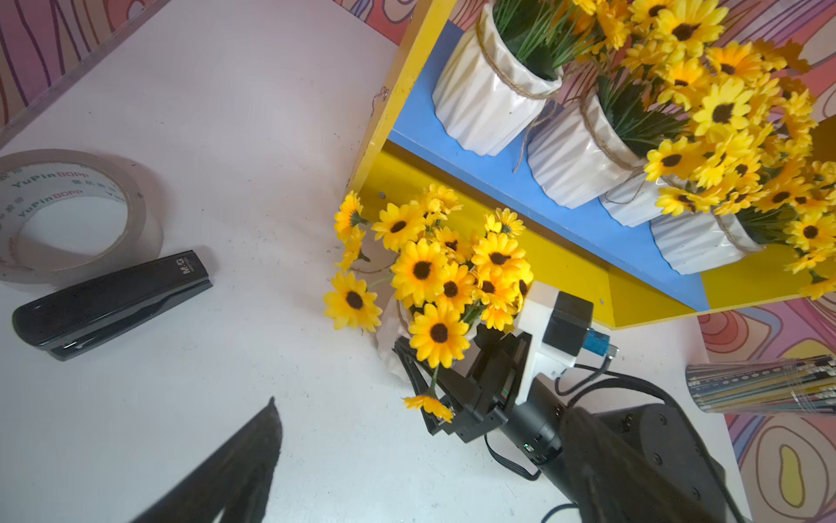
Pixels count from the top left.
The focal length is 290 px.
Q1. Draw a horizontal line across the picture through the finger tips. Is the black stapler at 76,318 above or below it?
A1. above

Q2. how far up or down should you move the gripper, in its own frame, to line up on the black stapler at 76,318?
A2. down: 3.3 centimeters

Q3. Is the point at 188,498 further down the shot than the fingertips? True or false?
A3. true

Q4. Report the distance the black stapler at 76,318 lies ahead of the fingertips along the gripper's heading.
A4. 9.2 centimeters

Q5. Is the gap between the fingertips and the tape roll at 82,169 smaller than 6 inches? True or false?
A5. false

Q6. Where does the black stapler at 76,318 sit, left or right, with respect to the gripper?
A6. left

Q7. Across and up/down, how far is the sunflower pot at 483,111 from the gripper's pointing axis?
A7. right: 5.3 centimeters, up: 7.9 centimeters

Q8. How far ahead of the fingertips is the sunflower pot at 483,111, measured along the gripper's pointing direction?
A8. 20.4 centimeters

